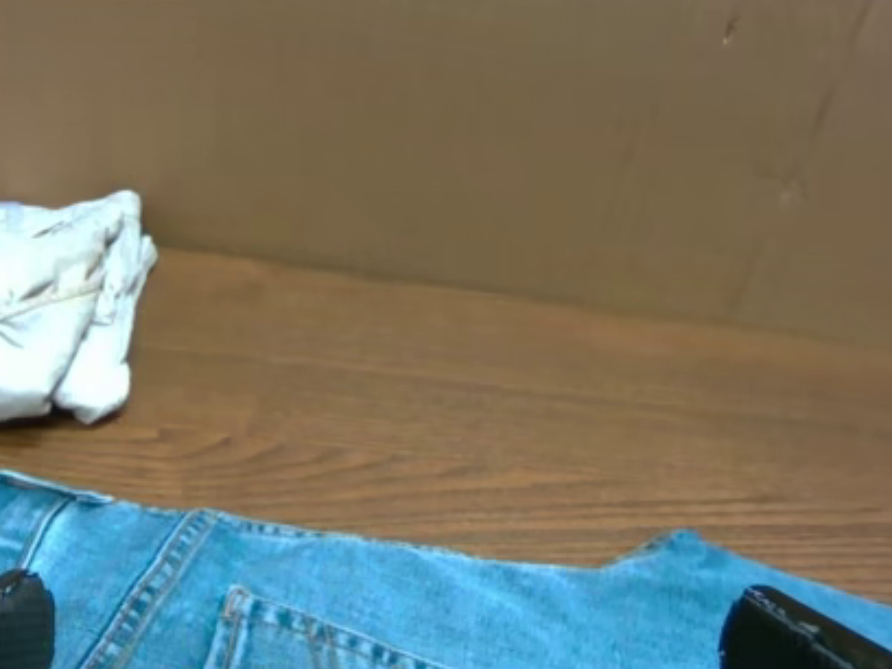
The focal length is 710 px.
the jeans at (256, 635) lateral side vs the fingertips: left
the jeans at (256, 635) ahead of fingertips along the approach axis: 12.6 centimeters
